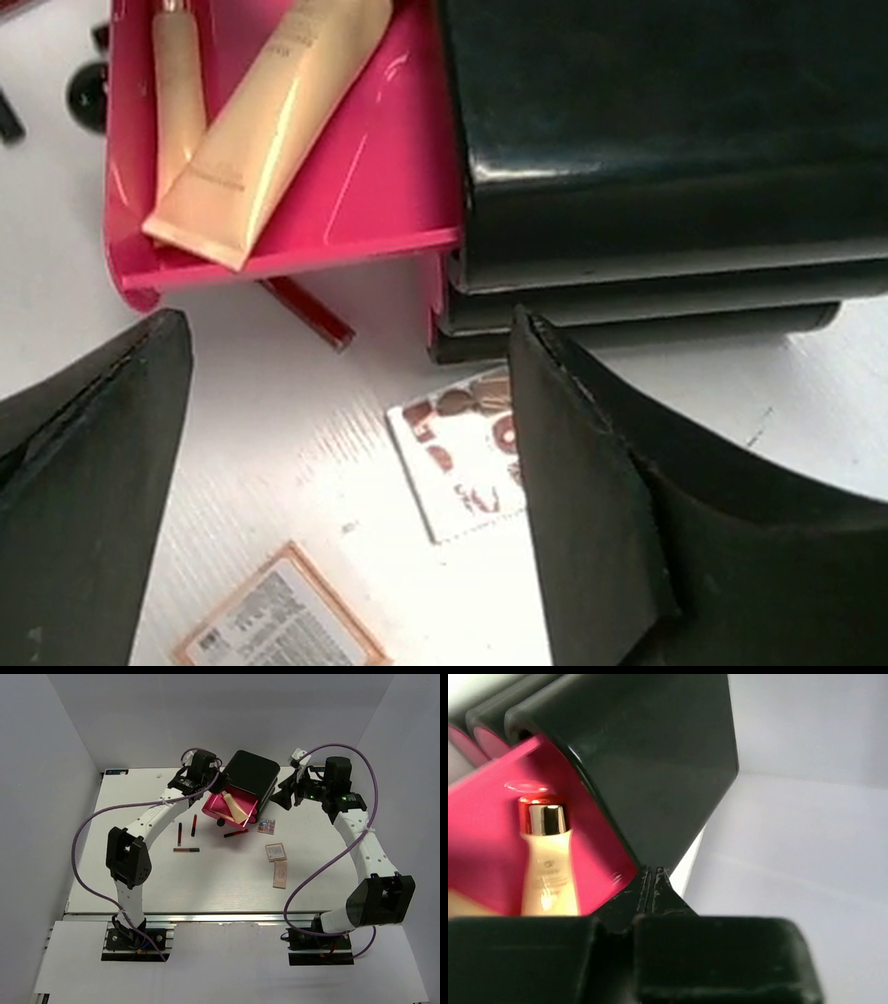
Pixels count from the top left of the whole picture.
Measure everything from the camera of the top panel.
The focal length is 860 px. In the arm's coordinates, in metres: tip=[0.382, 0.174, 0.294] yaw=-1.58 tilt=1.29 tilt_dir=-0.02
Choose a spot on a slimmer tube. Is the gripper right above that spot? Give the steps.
Slimmer tube: at (176, 49)
Going straight down, the gripper lands at: (337, 505)
Gap right in the image ≈ -0.069 m
Gap up in the image ≈ 0.157 m
Image right, in the arm's axes = (cos(yaw), sin(yaw)) = (cos(-1.58), sin(-1.58)) = (-0.009, -1.000)
Image up, in the arm's axes = (-sin(yaw), cos(yaw)) = (1.000, -0.009)
Move = gap right × image right + gap up × image up = -0.069 × (-0.009, -1.000) + 0.157 × (1.000, -0.009) = (0.158, 0.068) m
Goal = tip + move = (0.382, 0.174) + (0.158, 0.068) = (0.540, 0.242) m
Length of the move = √(0.158² + 0.068²) = 0.172 m
Lined up (within 0.02 m)? 0.172 ≥ 0.02, so no
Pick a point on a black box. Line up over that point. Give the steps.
Black box: at (692, 3)
Going straight down, the gripper lands at: (337, 505)
Gap right in the image ≈ 0.116 m
Gap up in the image ≈ 0.146 m
Image right, in the arm's axes = (cos(yaw), sin(yaw)) = (cos(-1.58), sin(-1.58)) = (-0.009, -1.000)
Image up, in the arm's axes = (-sin(yaw), cos(yaw)) = (1.000, -0.009)
Move = gap right × image right + gap up × image up = 0.116 × (-0.009, -1.000) + 0.146 × (1.000, -0.009) = (0.145, -0.117) m
Goal = tip + move = (0.382, 0.174) + (0.145, -0.117) = (0.527, 0.057) m
Length of the move = √(0.145² + (-0.117)²) = 0.186 m
Lined up before moving (within 0.02 m)? 0.186 ≥ 0.02, so no
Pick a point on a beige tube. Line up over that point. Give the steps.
Beige tube: at (276, 106)
Going straight down, the gripper lands at: (337, 505)
Gap right in the image ≈ -0.027 m
Gap up in the image ≈ 0.122 m
Image right, in the arm's axes = (cos(yaw), sin(yaw)) = (cos(-1.58), sin(-1.58)) = (-0.009, -1.000)
Image up, in the arm's axes = (-sin(yaw), cos(yaw)) = (1.000, -0.009)
Move = gap right × image right + gap up × image up = -0.027 × (-0.009, -1.000) + 0.122 × (1.000, -0.009) = (0.122, 0.026) m
Goal = tip + move = (0.382, 0.174) + (0.122, 0.026) = (0.504, 0.200) m
Length of the move = √(0.122² + 0.026²) = 0.125 m
Lined up before moving (within 0.02 m)? 0.125 ≥ 0.02, so no
